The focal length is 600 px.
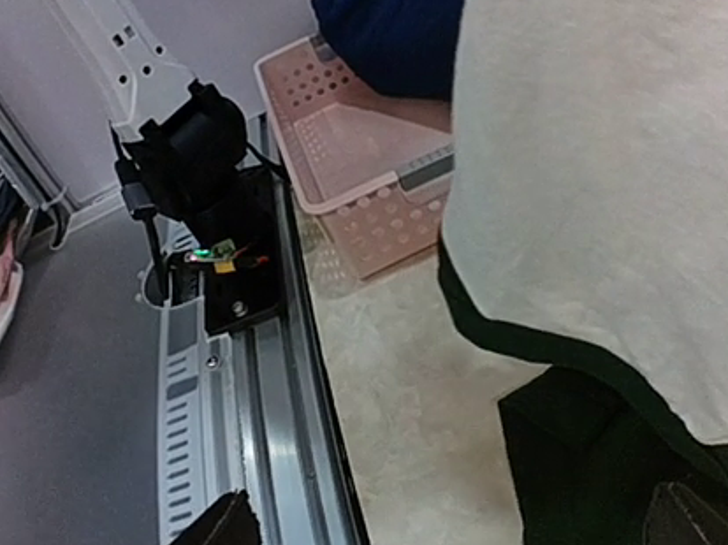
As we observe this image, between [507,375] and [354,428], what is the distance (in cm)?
10.0

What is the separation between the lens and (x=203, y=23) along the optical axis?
1.923ft

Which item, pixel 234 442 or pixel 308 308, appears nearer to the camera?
pixel 234 442

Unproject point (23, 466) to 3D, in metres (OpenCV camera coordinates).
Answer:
(-0.292, 0.168, 0.441)

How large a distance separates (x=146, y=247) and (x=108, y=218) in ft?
0.366

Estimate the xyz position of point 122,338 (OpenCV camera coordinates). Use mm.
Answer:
(-214, 60, 501)

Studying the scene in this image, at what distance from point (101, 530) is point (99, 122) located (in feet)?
1.463

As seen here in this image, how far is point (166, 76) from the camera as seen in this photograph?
15.35 inches

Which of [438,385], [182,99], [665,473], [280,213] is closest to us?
[665,473]

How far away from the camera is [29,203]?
0.647 metres

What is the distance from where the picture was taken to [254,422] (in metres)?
0.396

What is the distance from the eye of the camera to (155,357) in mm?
471

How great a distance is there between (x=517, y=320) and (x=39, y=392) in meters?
0.463

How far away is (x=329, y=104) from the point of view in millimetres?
635

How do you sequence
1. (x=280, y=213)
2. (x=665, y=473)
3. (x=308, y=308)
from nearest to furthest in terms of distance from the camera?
(x=665, y=473)
(x=308, y=308)
(x=280, y=213)

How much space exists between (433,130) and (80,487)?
0.428 m

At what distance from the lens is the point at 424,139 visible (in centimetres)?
53.2

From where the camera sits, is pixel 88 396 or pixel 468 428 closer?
pixel 468 428

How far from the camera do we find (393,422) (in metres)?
0.360

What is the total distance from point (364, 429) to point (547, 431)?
0.365 feet

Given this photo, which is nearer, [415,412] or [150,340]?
[415,412]

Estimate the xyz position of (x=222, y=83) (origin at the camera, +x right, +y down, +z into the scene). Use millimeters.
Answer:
(-163, -208, 642)

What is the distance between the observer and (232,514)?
9.2cm
